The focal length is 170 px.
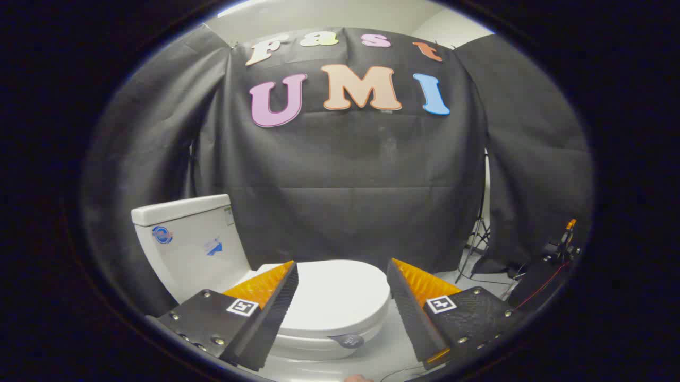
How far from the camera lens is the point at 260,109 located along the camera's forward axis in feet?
2.310

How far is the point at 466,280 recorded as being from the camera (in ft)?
2.258

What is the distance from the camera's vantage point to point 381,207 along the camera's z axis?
0.706 meters

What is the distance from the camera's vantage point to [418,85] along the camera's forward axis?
2.117ft

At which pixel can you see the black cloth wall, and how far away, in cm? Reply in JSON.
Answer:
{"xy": [345, 185], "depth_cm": 71.0}

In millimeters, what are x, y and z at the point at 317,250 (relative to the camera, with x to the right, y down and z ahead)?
(-119, 267, 737)

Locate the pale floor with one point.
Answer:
(385, 353)

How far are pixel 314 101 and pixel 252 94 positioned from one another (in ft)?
1.278

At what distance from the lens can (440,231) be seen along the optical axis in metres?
0.714

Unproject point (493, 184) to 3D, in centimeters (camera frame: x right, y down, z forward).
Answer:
(77.7, -7.8, 66.2)

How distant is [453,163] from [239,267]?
983 mm

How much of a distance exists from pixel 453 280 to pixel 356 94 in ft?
3.989

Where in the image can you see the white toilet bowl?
[307, 347]

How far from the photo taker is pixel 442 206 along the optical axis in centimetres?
69.6

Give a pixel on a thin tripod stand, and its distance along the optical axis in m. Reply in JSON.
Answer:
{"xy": [478, 239], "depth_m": 0.796}

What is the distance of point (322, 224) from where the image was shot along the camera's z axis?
0.724 meters

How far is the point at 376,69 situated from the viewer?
63.5 centimetres

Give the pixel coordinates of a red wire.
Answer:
(542, 287)

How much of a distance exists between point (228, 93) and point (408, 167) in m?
1.098

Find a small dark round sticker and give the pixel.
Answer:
[347, 340]
